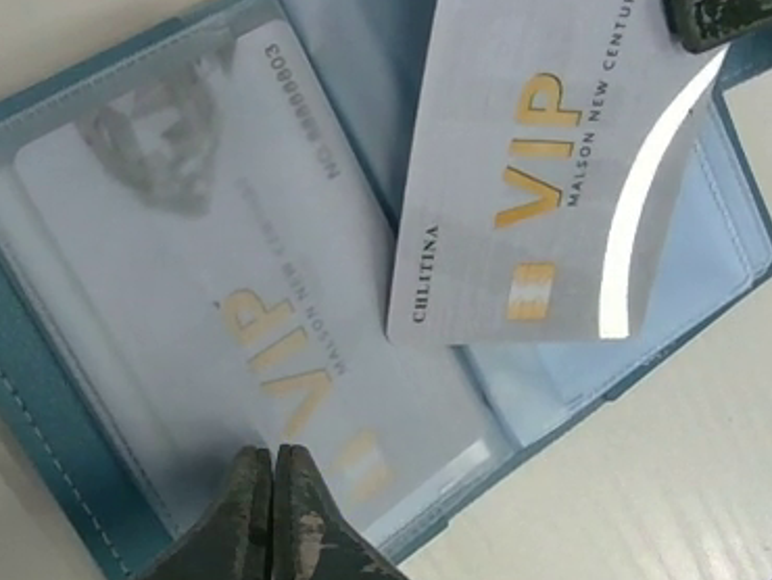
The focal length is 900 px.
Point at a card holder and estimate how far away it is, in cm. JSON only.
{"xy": [138, 226], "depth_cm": 14.2}
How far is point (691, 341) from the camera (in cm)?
19.4
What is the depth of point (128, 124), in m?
0.141
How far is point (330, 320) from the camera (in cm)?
15.6
